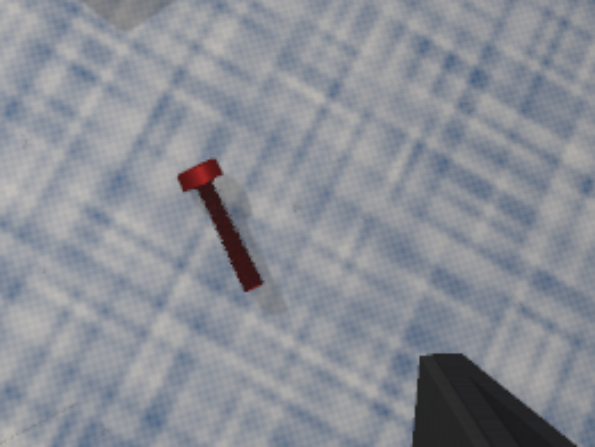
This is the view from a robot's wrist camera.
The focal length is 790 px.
The bolt seen at (222, 220) is at a depth of 202 mm.
The scene depth at the point at (240, 67) is 214 mm.
Measured in 3D, the distance from the bolt seen at (222, 220) to the point at (240, 67) is 44 mm.
Straight-line distance, the point at (299, 128) to the point at (169, 140): 36 mm.
The distance between the lens and the point at (169, 140) is 207 mm.
Measured from the camera, the point at (306, 108) is 219 mm away.
The point at (368, 352) lies at roughly 220 mm from the camera.
The real-world distance between the point at (306, 108) and the point at (368, 352) is approximately 66 mm.
